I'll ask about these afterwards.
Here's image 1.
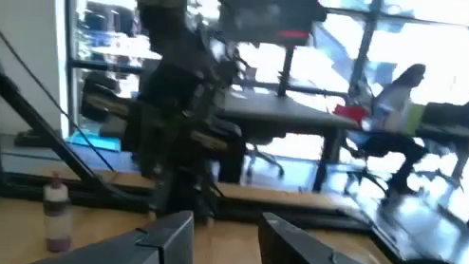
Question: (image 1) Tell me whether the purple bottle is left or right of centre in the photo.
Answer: left

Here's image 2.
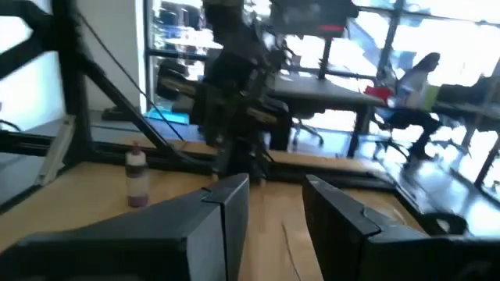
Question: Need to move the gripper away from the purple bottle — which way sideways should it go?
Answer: right

